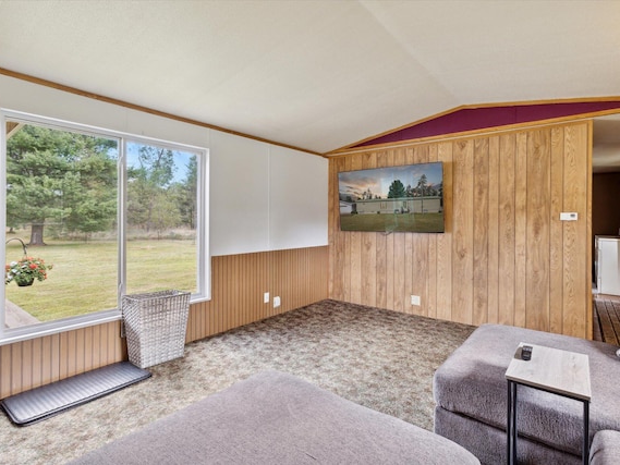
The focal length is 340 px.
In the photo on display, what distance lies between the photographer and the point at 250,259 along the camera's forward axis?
4021mm

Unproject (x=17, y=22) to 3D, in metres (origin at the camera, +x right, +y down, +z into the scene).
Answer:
(-1.60, -1.16, 1.93)

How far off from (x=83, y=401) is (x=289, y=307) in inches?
101

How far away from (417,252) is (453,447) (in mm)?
3314

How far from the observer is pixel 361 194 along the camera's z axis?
4.67m

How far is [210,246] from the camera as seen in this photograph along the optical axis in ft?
11.6

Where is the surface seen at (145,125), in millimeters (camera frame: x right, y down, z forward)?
(-1458, -950, 3063)

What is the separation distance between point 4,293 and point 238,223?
6.49 feet

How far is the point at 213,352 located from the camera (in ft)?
10.4

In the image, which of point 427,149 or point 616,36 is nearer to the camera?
point 616,36

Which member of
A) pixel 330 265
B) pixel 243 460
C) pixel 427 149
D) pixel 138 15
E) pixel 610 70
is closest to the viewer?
pixel 243 460

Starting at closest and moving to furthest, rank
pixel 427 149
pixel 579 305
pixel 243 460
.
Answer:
pixel 243 460 < pixel 579 305 < pixel 427 149

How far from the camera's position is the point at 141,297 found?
306cm

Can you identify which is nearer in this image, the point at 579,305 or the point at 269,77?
the point at 269,77

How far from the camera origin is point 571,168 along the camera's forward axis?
3.23 m

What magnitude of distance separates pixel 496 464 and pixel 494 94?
3137 mm

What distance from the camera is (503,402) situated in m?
1.52

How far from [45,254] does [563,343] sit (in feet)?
11.9

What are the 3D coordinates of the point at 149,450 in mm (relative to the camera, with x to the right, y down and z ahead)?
(-509, 696, 1099)

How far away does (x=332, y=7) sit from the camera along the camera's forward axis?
2.02 meters

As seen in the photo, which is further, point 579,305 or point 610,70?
point 579,305

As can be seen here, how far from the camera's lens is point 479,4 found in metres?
1.86

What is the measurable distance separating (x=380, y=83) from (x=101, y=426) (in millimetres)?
3260
